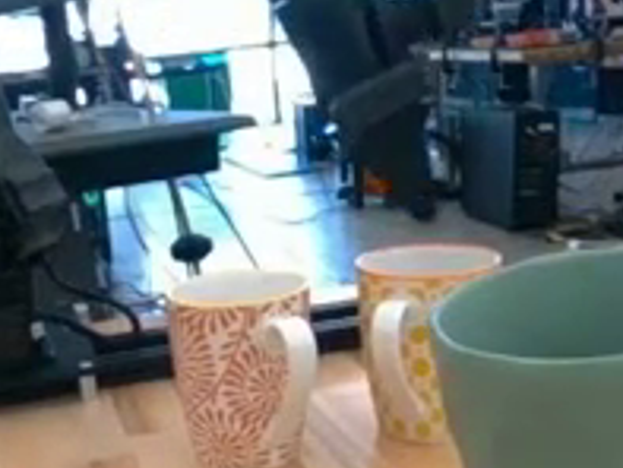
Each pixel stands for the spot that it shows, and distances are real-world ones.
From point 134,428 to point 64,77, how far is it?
735mm

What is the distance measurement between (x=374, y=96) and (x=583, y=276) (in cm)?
27.1

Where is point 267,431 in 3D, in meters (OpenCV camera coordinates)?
(-0.026, 0.112, 0.578)

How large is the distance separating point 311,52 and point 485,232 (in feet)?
14.04

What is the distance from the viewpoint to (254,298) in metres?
0.59

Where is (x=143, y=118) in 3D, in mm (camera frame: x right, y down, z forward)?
(-208, -140, 1273)

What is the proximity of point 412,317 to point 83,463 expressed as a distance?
0.711 feet

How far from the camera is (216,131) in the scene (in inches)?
49.63

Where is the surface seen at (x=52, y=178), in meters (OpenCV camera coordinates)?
(-0.187, -0.040, 0.732)

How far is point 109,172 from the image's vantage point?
1173mm

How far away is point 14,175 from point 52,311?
135mm

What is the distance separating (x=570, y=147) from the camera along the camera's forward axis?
5.43 m

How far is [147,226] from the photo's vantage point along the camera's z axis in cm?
144.6

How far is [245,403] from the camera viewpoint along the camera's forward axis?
571 millimetres

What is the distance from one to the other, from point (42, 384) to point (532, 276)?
48.4 cm

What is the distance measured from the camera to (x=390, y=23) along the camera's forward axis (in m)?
0.63

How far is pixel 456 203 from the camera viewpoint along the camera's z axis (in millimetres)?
5206

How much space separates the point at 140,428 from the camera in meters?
0.66
